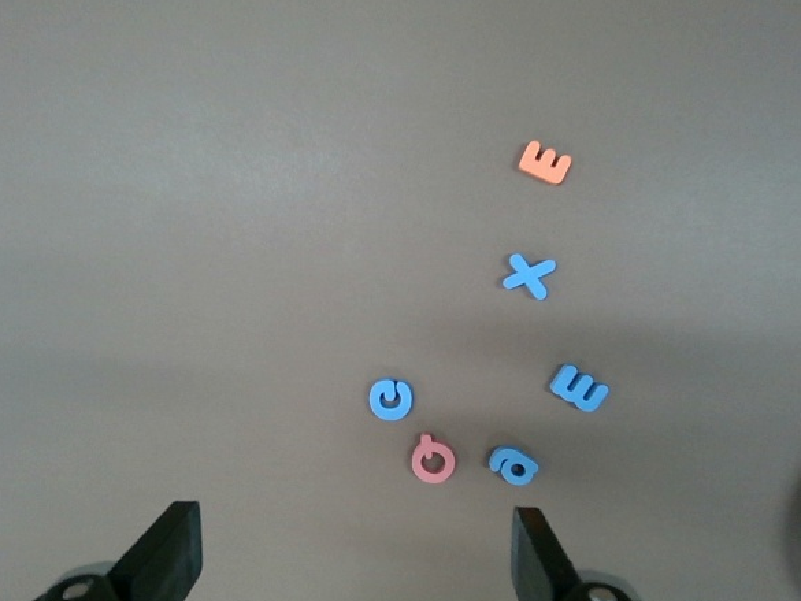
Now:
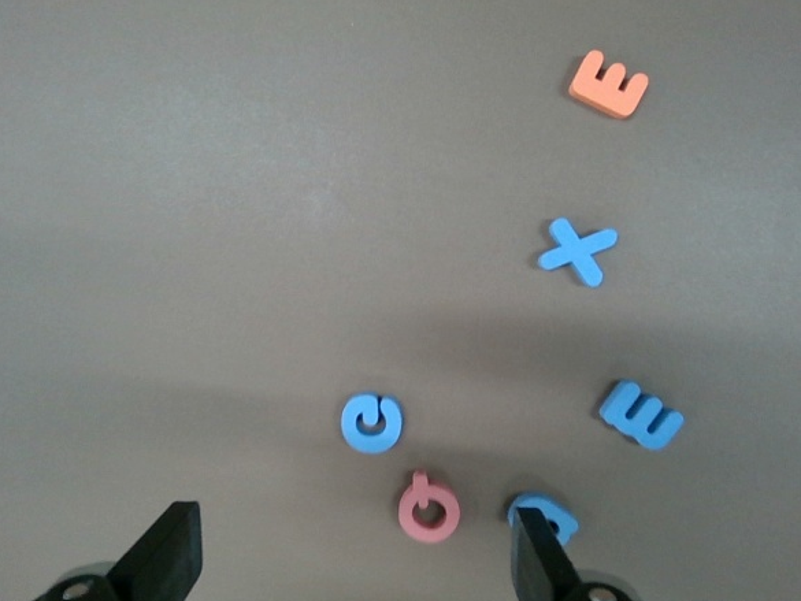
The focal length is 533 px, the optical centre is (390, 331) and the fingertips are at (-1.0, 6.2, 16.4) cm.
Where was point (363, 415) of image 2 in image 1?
[384, 394]
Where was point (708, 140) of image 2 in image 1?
[616, 198]
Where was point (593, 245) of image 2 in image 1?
[539, 271]
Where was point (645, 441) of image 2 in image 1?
[582, 406]
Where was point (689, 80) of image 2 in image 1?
[600, 158]
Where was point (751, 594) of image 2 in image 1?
[666, 514]
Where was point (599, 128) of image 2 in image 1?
[539, 191]
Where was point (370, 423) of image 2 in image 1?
[389, 399]
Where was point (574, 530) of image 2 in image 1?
[536, 471]
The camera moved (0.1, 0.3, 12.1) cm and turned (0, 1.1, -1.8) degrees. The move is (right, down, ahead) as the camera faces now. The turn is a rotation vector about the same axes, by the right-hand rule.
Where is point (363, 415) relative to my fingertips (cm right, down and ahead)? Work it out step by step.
In image 1: (384, 394)
Lens distortion: small
Corrected for the turn = (384, 394) rotated by (0, -1.1, 1.8) degrees = (372, 394)
Parallax in y = 394 - 415 = -21 px
Pixels from centre = 394 - 331 = 63 px
Depth = (focal length × move down - pixels from centre × move ahead) / parallax = (533 × 0.3 - 63 × 12.1) / (-21) = (159.9 - 762.3) / (-21) = -602.4 / (-21) = 28.7 cm
Right of the camera = (x - centre x) × depth / focal length = (363 - 390) × 28.7 / 533 = -1.5 cm
Down from the camera = (y - centre y) × depth / focal length = (415 - 331) × 28.7 / 533 = 4.5 cm
Offset = (right, down, depth) - fingertips = (-1.5, 4.5, 28.7) - (-1.0, 6.2, 16.4) = (-0.5, -1.7, 12.3) cm
Between the fingers? no
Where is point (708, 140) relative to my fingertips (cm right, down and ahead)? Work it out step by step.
In image 1: (616, 198)
Lens distortion: small
Corrected for the turn = (616, 198) rotated by (0, -1.1, 1.8) degrees = (608, 206)
Parallax in x = 608 - 708 = -100 px
Pixels from centre = 608 - 390 = 218 px
Depth = (focal length × move right - pixels from centre × move ahead) / parallax = (533 × 0.1 - 218 × 12.1) / (-100) = (53.3 - 2637.8) / (-100) = -2584.5 / (-100) = 25.8 cm
Right of the camera ≈ 15.6 cm
Down from the camera ≈ -9.4 cm
Offset = (right, down, depth) - fingertips = (15.6, -9.4, 25.8) - (-1.0, 6.2, 16.4) = (16.6, -15.6, 9.4) cm
Between the fingers? no
